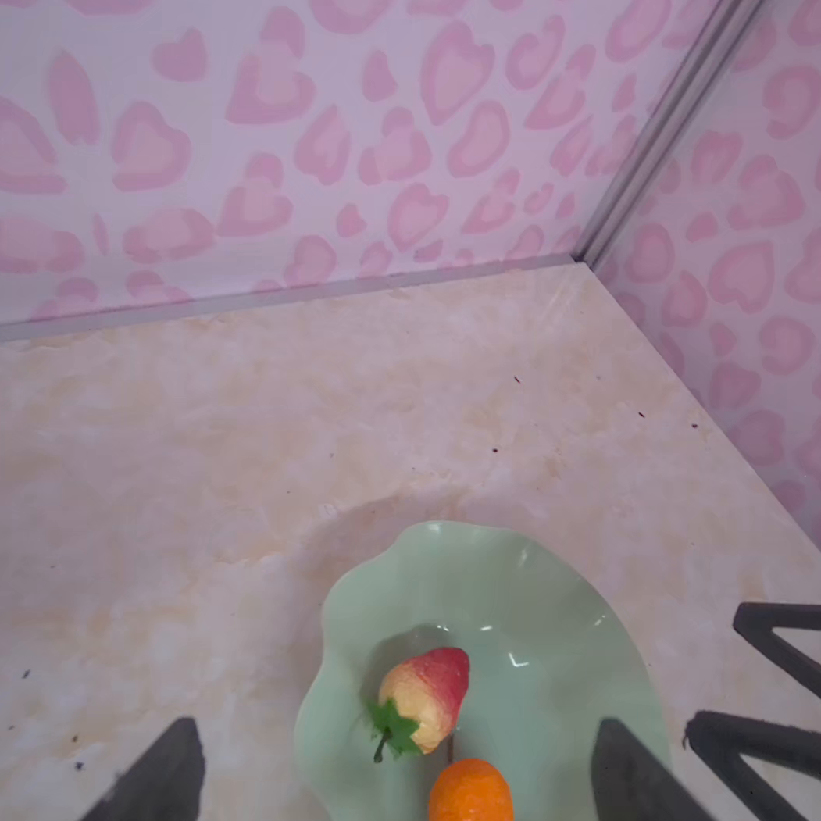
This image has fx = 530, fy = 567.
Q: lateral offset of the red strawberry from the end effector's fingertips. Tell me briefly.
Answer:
Just about 2.1 cm to the right.
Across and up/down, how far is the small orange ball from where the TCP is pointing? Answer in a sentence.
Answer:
Jog 4.5 cm to the right and 21.0 cm down.
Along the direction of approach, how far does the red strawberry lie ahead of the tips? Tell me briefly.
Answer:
15.6 cm in the pointing direction.
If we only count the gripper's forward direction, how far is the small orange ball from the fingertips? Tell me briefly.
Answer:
Approximately 11.2 cm.
